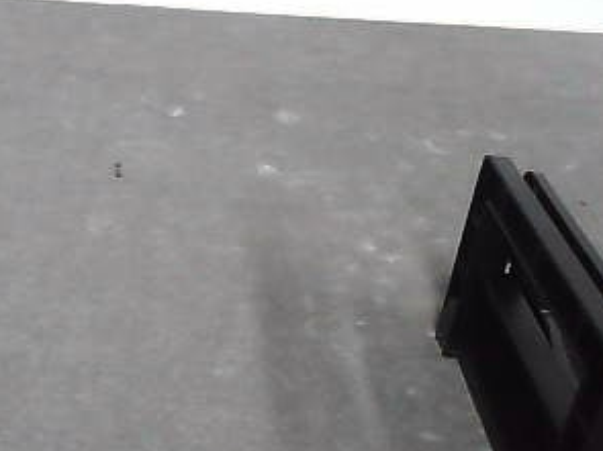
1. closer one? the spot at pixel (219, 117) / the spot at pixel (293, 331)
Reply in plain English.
The spot at pixel (293, 331) is the nearer one.
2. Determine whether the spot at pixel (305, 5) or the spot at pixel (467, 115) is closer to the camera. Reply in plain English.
It's the spot at pixel (467, 115).
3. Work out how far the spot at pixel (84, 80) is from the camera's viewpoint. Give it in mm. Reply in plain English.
Roughly 566mm from the viewpoint.
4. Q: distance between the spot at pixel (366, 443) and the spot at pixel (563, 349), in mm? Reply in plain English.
I get 73mm.
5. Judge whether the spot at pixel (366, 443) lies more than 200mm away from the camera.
yes
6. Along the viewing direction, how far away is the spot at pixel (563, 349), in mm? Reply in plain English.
The camera is 279mm from the spot at pixel (563, 349).
